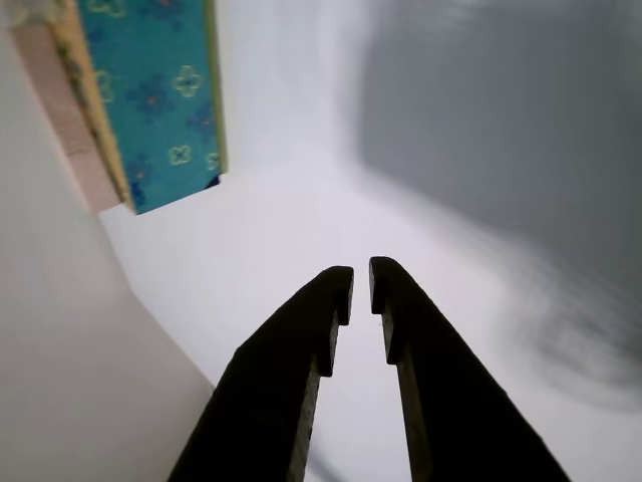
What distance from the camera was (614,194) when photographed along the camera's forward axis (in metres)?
0.13

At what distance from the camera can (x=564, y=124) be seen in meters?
0.13

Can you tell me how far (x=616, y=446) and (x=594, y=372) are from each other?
34 mm

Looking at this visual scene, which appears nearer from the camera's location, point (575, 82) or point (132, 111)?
point (575, 82)

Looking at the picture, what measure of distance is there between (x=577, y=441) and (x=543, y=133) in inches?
4.32

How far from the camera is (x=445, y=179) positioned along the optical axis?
16.8 cm

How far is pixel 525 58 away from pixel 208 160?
16.1 centimetres

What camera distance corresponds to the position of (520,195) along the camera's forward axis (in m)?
0.15

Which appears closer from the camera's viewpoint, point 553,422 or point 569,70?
point 569,70

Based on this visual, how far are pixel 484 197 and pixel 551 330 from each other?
0.05m

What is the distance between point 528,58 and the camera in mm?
130

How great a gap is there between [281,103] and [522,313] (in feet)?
0.39

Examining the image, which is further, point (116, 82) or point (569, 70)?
point (116, 82)

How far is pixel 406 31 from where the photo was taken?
0.15 m

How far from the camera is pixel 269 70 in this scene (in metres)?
0.20

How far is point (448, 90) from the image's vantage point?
15.3 cm

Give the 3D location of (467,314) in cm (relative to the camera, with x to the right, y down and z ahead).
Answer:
(3.7, 2.6, 18.5)

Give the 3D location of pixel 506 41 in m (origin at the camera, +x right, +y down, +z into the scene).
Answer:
(0.038, -0.051, 0.132)

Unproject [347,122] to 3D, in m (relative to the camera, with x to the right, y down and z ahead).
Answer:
(-0.005, -0.040, 0.187)

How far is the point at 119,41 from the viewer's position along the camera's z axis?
0.578ft

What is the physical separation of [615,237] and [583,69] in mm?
46
